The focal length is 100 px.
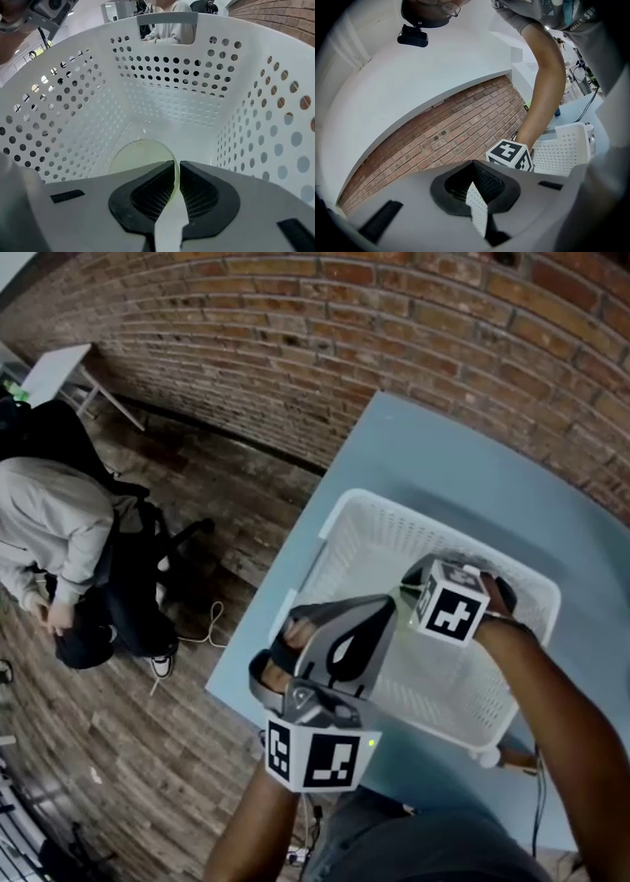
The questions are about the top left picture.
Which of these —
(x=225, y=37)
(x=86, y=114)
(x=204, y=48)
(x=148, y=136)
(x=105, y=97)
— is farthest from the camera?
(x=148, y=136)

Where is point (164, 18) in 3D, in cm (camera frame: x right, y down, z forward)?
(0.3, -12.8, 8.5)

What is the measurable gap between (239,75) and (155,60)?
0.123 meters

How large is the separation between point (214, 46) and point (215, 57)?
1.5cm

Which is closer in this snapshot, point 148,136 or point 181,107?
point 181,107

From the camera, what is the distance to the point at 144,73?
16.0 cm

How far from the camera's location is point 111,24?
0.109 m

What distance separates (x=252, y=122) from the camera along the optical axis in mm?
83

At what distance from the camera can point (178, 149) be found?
0.222 m

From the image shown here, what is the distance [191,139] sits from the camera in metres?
0.221

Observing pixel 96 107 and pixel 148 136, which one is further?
pixel 148 136

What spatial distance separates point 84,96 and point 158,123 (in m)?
0.162

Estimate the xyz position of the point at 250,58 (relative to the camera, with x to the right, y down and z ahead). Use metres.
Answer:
(0.107, -0.077, 0.073)

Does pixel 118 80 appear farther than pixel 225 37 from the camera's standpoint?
Yes

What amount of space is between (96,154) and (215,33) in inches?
10.80

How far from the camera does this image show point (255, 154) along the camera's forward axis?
2.85 inches

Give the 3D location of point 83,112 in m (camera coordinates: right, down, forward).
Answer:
(-0.125, -0.019, 0.157)

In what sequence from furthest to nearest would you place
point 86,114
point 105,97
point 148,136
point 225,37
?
1. point 148,136
2. point 105,97
3. point 86,114
4. point 225,37

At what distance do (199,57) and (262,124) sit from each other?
108 mm

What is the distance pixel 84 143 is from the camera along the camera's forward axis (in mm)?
171

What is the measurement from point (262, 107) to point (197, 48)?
10.3cm

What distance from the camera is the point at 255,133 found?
0.077 m

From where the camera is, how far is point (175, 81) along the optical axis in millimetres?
151
